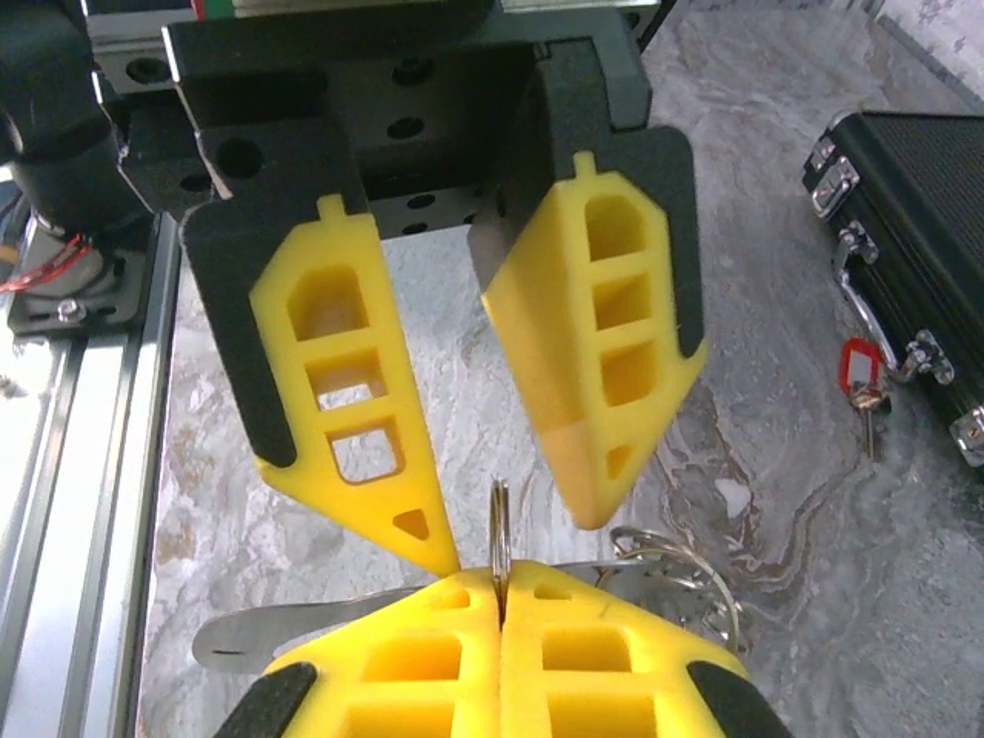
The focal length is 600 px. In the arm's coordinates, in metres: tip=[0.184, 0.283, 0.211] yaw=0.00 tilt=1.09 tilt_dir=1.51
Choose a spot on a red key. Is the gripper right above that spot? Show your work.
Red key: pixel (857, 378)
Going straight down, the gripper lands at: (449, 733)
Error right in the image ≈ 0.246 m
Error up in the image ≈ 0.185 m
Image right, in the arm's axes = (cos(yaw), sin(yaw)) = (cos(0.00), sin(0.00)) = (1.000, 0.000)
Image up, in the arm's axes = (-sin(yaw), cos(yaw)) = (0.000, 1.000)
Move = error right × image right + error up × image up = 0.246 × (1.000, 0.000) + 0.185 × (0.000, 1.000) = (0.246, 0.185) m
New position = tip + move = (0.184, 0.283) + (0.246, 0.185) = (0.430, 0.468) m
Length of the move = √(0.246² + 0.185²) = 0.308 m
Lined up (within 0.02 m)? 0.308 ≥ 0.02, so no
